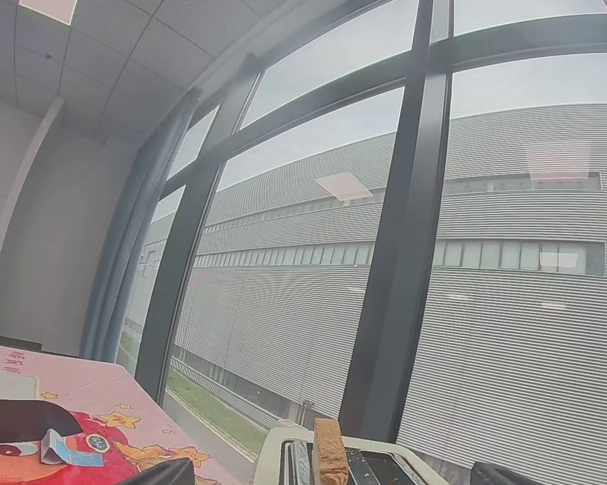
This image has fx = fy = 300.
Query: Camera-to-spot at pixel (195,256) range?
(a) 178 cm
(b) 82 cm
Result: (a) 178 cm
Query: Of the spot at pixel (405,463) and the spot at pixel (261,121), is the latter farther from the camera?
(a) Yes
(b) No
Result: (a) Yes
Query: Please tell me the depth of the spot at pixel (88,267) as seen from the camera.
(a) 314 cm
(b) 158 cm
Result: (a) 314 cm
Query: does the camera sit more than 20 cm from the spot at pixel (558,461)
(a) No
(b) Yes
Result: (b) Yes
Query: Would the spot at pixel (86,257) be farther from the viewpoint than the spot at pixel (122,368)?
(a) Yes
(b) No
Result: (a) Yes
Query: Distance, the spot at pixel (261,121) to the spot at pixel (88,267)?
(a) 289 cm
(b) 420 cm
(c) 198 cm
Result: (a) 289 cm
Query: How far is the spot at pixel (86,257) located from the spot at pixel (558,461)?
(a) 416 cm
(b) 652 cm
Result: (a) 416 cm
